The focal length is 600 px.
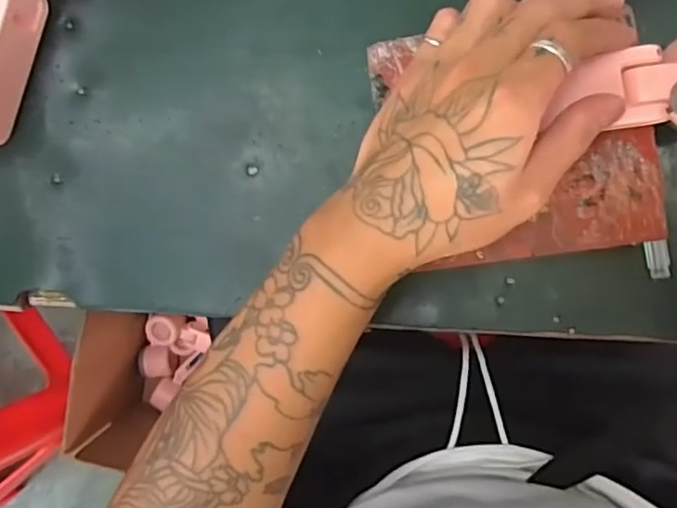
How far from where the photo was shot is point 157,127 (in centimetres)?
38.8

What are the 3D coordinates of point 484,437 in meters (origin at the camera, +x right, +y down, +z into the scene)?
(0.118, 0.145, 0.513)

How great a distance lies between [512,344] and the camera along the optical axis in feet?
1.706

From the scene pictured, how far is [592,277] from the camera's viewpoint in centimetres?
36.7

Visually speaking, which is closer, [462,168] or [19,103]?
[462,168]

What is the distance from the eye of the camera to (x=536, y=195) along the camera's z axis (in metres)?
0.279

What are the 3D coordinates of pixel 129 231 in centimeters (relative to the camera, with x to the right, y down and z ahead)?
(-13.5, -1.7, 38.7)

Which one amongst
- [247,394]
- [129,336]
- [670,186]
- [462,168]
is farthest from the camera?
[129,336]

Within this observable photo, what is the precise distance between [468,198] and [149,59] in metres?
0.238

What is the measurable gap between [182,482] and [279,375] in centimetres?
7.4

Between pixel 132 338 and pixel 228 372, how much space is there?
0.770 metres

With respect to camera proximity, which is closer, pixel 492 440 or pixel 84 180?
pixel 84 180

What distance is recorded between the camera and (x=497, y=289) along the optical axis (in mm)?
375

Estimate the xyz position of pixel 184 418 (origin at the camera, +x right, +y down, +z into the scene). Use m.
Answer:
(-0.080, 0.082, 0.322)

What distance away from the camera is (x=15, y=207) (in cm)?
41.8

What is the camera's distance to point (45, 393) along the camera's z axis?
3.312 feet

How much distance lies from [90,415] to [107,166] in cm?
69.5

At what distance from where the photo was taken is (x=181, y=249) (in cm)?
39.3

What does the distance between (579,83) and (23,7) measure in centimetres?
33.1

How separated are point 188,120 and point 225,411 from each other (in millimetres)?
190

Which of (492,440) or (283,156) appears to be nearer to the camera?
(283,156)

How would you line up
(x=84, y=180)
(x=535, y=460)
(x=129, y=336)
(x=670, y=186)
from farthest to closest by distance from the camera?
(x=129, y=336)
(x=535, y=460)
(x=84, y=180)
(x=670, y=186)

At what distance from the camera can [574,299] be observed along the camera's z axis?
0.369 metres
